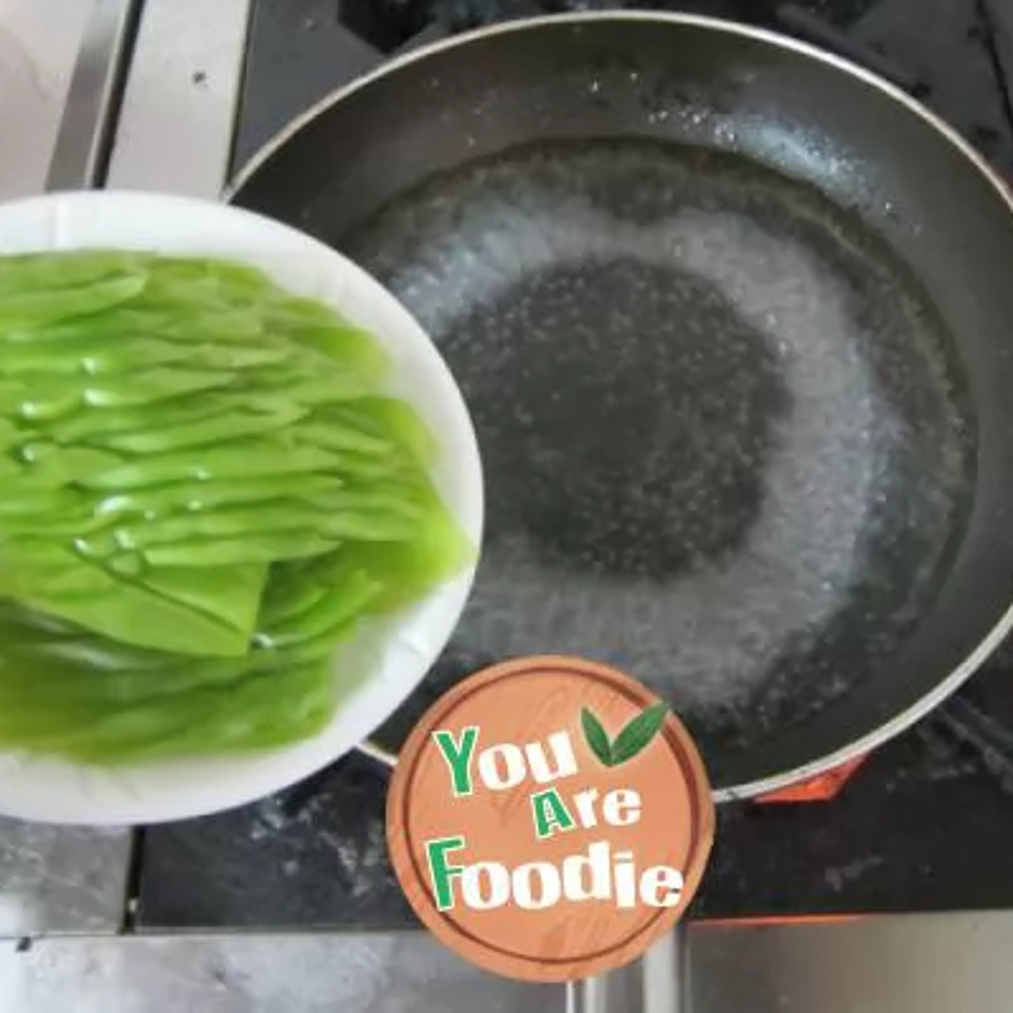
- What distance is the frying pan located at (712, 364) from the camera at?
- 0.827 m.
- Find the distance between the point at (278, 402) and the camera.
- 0.669 m.
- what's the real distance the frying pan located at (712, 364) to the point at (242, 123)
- 0.209 m.
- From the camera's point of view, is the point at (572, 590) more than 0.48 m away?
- Yes.
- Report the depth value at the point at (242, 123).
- 0.863 m.
